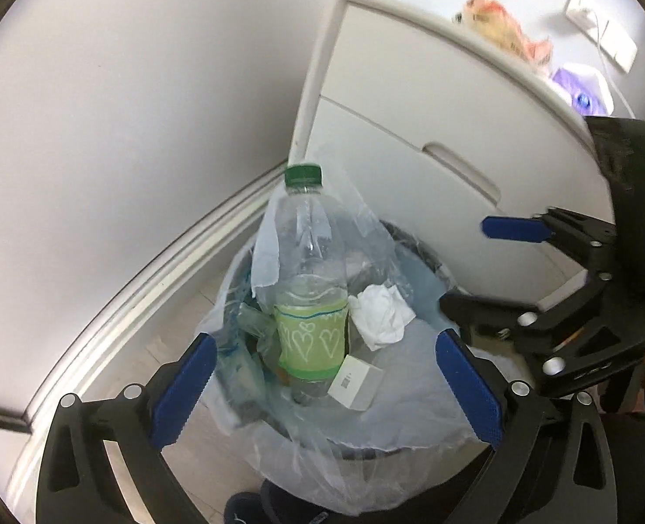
Q: distance between the small white rectangular box @ (356, 381) and the pale green label @ (312, 342) (centimeters)? Leave out the unit. -> 4.9
Where along the depth axis is the white wall @ (130, 105), counting from the camera (centimeters)? Leave out the unit. -> 19.0
So is the round dark trash bin @ (419, 253) further from the camera than 60 cm, would you say? (Y/N) -> N
is the spot at (513, 231) more distant from the lens than the crumpled white paper tissue @ (381, 316)
(Y/N) -> N
Between the pale green label @ (312, 342) and the spot at (157, 393), which is further from where the shot was taken? -> pale green label @ (312, 342)
Quick check: how far is the crumpled white paper tissue @ (381, 316) from the white wall @ (130, 105) (centimeters)? Leave out the unit. -> 32.9
